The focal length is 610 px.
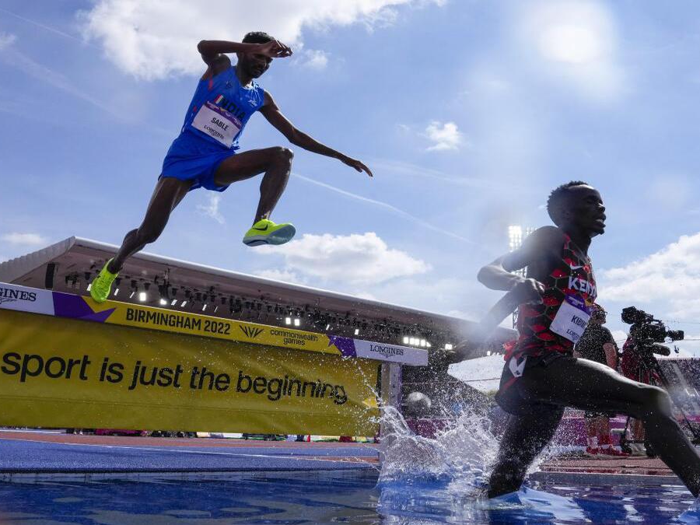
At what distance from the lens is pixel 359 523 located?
2.68 meters

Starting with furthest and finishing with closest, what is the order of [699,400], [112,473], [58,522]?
[699,400] → [112,473] → [58,522]

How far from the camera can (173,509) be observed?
2897mm

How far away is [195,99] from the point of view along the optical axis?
371 centimetres

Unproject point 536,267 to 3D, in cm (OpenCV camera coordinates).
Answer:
(94, 2, 319)

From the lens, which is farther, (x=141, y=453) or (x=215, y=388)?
(x=141, y=453)

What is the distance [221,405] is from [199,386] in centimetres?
30

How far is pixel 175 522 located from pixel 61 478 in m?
2.12

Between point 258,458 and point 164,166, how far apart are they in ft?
15.7

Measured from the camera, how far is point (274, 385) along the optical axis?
6.30 metres

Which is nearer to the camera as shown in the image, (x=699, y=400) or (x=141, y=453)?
(x=141, y=453)

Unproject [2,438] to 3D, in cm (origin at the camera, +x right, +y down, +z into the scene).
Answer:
(-603, 306, 1030)

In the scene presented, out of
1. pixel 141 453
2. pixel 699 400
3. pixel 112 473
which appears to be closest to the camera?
pixel 112 473

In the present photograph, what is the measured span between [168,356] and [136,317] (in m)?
0.50

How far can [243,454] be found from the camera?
8.15 meters

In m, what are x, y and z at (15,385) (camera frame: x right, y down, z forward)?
(-2.62, 0.96, 4.65)

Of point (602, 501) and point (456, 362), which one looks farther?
point (602, 501)

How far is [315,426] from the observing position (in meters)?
6.56

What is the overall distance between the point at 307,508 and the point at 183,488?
1.16 metres

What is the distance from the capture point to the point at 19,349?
467 centimetres

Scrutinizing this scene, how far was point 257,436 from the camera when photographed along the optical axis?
21.8 m

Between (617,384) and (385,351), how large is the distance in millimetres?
4049

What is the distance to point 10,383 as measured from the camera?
15.1 ft
